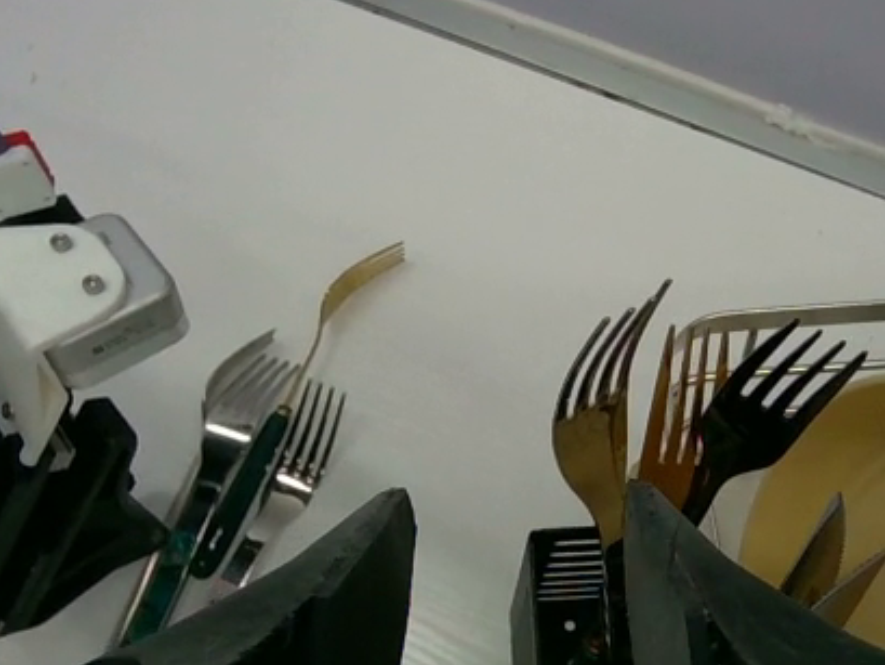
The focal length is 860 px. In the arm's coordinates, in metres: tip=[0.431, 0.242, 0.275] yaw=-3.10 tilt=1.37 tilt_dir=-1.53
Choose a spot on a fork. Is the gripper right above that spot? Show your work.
Fork: pixel (747, 432)
Where the gripper would land: (529, 627)
Offset right in the picture ≈ 0.058 m
Offset up in the picture ≈ 0.043 m
Picture right, in the arm's axes = (cos(yaw), sin(yaw)) = (cos(-3.10), sin(-3.10)) = (-0.999, -0.042)
Picture up, in the arm's axes = (-sin(yaw), cos(yaw)) = (0.042, -0.999)
Move = offset right × picture right + offset up × picture up = 0.058 × (-0.999, -0.042) + 0.043 × (0.042, -0.999) = (-0.056, -0.045) m
New position = tip + move = (0.431, 0.242) + (-0.056, -0.045) = (0.375, 0.197) m
Distance to move = √((-0.056)² + (-0.045)²) = 0.072 m
Lined up (within 0.02 m)? 0.072 ≥ 0.02, so no
